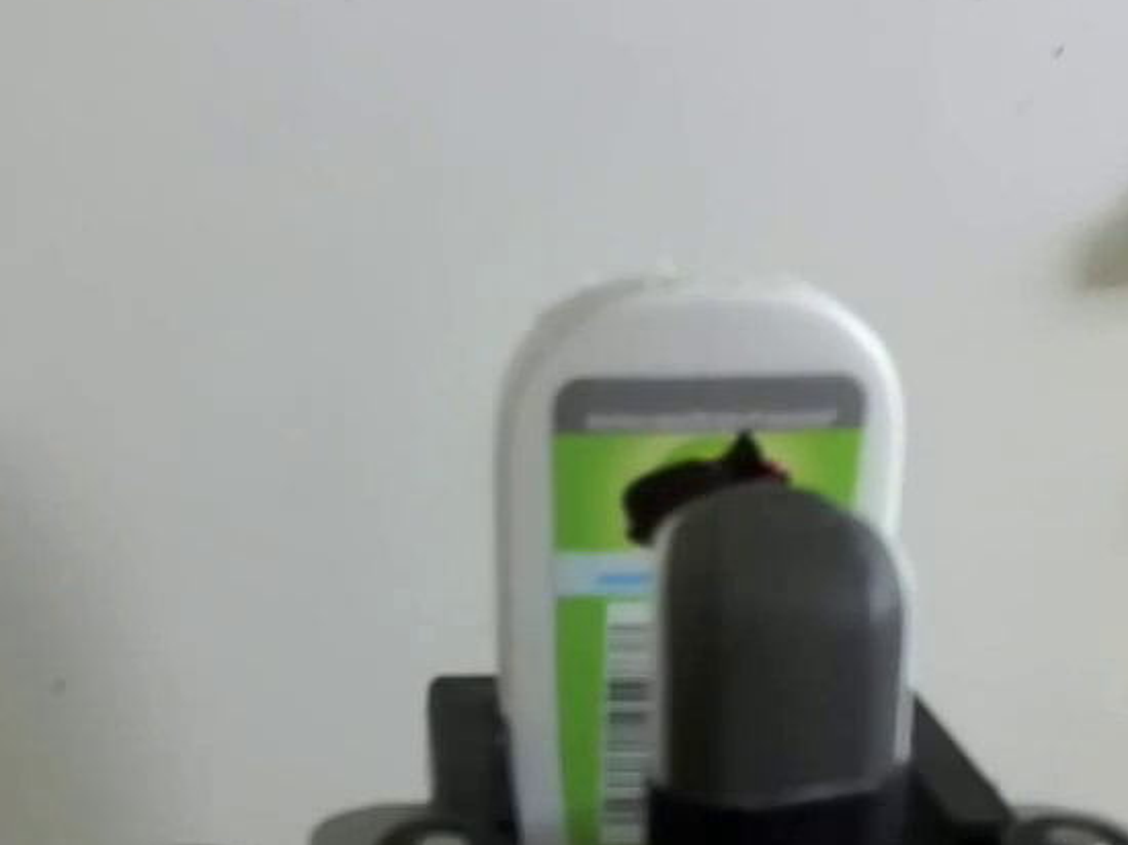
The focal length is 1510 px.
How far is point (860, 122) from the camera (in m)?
0.206
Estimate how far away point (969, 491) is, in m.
0.217
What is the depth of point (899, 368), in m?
0.213
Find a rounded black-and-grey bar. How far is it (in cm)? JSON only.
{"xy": [776, 671], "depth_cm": 12.1}
